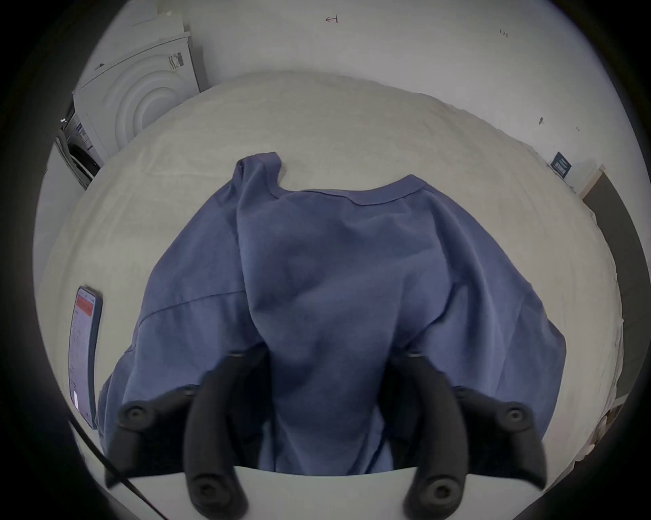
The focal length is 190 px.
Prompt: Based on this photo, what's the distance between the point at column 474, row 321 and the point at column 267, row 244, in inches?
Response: Around 7 in.

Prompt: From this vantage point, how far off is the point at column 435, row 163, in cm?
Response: 19 cm from the camera.

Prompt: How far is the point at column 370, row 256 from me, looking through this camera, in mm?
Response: Somewhere near 148 mm.

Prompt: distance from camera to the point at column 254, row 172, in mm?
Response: 180 mm.

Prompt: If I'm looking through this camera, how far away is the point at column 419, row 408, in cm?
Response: 6 cm.

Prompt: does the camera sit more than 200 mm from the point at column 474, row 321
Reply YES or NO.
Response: NO

